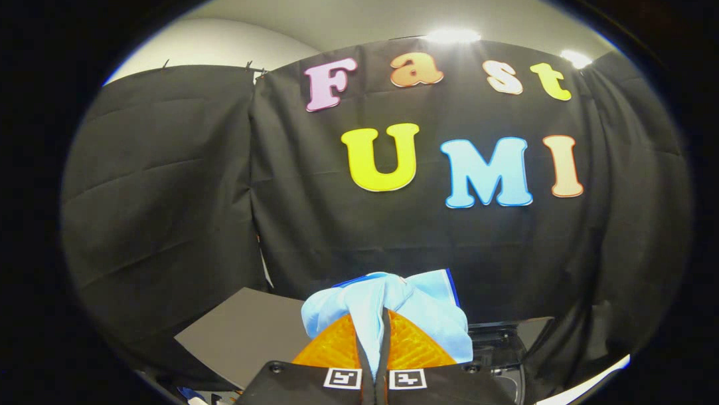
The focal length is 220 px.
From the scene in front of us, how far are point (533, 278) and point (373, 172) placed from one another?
35.00 inches

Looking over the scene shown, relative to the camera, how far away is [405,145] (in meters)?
0.851

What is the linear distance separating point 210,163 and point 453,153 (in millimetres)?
1029

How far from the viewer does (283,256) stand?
0.951 meters

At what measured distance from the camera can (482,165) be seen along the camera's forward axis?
0.734 m

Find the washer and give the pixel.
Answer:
(503,358)

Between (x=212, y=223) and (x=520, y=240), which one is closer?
(x=520, y=240)

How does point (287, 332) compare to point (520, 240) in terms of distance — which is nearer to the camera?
point (287, 332)

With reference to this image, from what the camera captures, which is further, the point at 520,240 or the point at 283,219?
the point at 283,219

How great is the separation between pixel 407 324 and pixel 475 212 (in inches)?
30.87

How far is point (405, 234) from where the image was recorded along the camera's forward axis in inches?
34.45

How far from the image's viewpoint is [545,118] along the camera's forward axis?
596 mm

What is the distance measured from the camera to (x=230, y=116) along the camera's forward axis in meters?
0.856

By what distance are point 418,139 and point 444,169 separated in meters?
0.172

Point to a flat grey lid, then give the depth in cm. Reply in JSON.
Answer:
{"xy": [241, 334], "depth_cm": 31.6}

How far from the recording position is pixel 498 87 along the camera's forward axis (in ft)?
2.175

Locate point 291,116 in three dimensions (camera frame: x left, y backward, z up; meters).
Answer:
(0.325, -0.924, 0.469)

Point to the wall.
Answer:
[168, 195]

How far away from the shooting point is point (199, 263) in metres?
0.709

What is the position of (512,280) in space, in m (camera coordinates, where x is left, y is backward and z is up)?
(-0.654, -0.702, -0.371)
